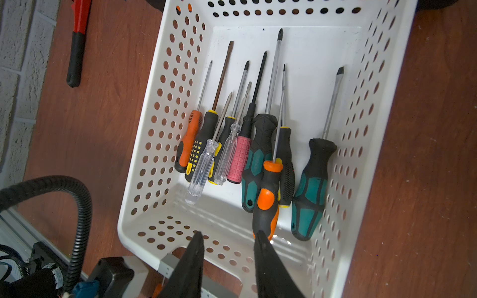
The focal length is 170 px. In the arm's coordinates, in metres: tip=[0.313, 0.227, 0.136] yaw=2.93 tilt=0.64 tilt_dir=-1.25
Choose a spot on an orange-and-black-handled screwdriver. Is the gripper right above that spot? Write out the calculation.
Orange-and-black-handled screwdriver: pixel (265, 208)
Going straight down, the gripper lands at: (257, 204)
Gap right in the picture ~ 0.009 m
Gap up in the picture ~ -0.003 m
Picture right, in the arm's axes = (cos(yaw), sin(yaw)) = (cos(2.93), sin(2.93)) = (-0.978, 0.210)
Picture up, in the arm's axes = (-sin(yaw), cos(yaw)) = (-0.210, -0.978)
Move = gap right * picture right + gap up * picture up = 0.009 * (-0.978, 0.210) + (-0.003) * (-0.210, -0.978) = (-0.008, 0.005) m
Target = tip + move = (0.313, 0.227) + (-0.008, 0.005) = (0.305, 0.232) m
Length of the move = sqrt((-0.008)**2 + 0.005**2) = 0.009 m
Lined up (within 0.02 m)? 0.009 < 0.02, so yes
